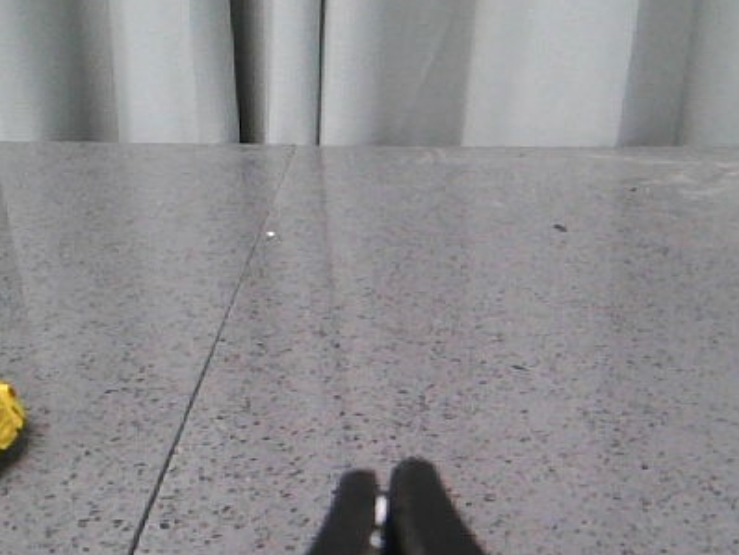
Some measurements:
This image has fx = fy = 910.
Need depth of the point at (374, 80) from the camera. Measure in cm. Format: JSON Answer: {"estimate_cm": 67.3}
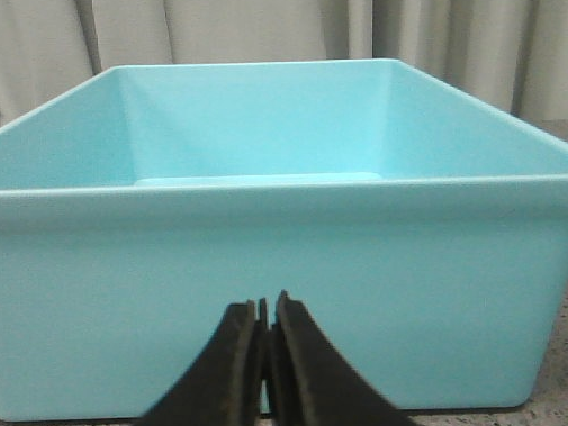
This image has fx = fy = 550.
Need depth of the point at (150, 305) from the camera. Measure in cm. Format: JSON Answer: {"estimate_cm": 19.4}
